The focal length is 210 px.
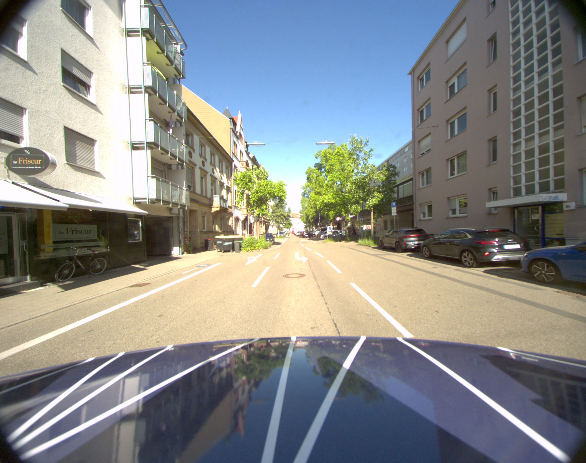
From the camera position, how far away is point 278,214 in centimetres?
4199

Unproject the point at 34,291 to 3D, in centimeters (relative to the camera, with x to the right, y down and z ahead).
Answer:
(-786, 176, 624)

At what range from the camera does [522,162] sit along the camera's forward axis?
9.91 metres

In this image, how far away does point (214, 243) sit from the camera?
2044cm

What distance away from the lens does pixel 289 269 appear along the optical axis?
882 cm

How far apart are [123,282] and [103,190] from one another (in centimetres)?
434

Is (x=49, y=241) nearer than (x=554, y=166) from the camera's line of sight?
Yes

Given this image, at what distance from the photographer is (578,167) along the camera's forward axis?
7872 mm

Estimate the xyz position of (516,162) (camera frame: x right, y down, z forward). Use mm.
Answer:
(11239, -3597, 10401)

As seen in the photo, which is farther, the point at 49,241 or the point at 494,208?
the point at 494,208

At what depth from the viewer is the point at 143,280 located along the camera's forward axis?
800 centimetres

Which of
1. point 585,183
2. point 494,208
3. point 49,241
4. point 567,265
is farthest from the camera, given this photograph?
point 494,208

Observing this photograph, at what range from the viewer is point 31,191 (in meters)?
6.23

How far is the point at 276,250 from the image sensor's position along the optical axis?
59.9 feet

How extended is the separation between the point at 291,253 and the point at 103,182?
10784mm

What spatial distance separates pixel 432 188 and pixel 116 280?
20.4 meters

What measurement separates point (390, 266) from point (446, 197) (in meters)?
9.70

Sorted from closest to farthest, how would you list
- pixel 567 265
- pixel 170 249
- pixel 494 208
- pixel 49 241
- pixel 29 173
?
1. pixel 567 265
2. pixel 29 173
3. pixel 49 241
4. pixel 494 208
5. pixel 170 249

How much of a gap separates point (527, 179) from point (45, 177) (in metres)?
19.5

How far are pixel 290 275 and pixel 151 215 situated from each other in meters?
9.79

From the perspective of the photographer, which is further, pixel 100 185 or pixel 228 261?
pixel 228 261

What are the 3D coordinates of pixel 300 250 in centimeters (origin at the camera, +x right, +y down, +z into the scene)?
(53, 139, 1725)

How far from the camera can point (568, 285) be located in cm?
497
